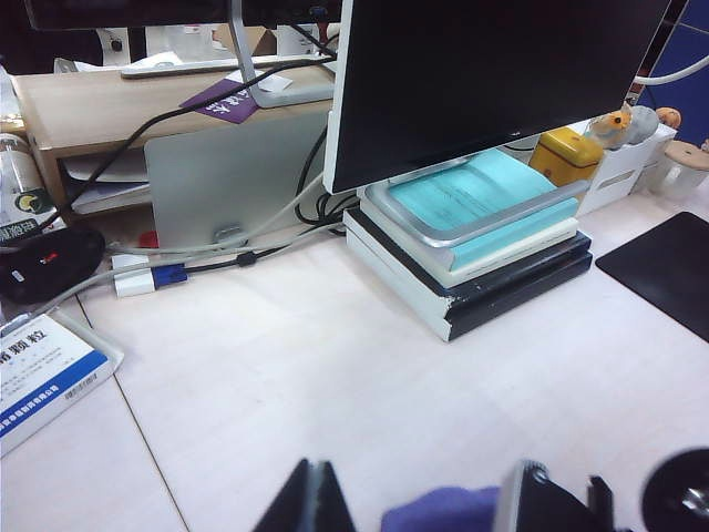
true distance the medicine box @ <45, 377> to the table @ <332, 365>:
26.4 cm
measured depth of the medicine box @ <45, 377>:
44.9 cm
nearer of the point at <548, 249> and the table @ <332, 365>:
The table @ <332, 365>
the point at <371, 299> z-depth:
62.1 cm
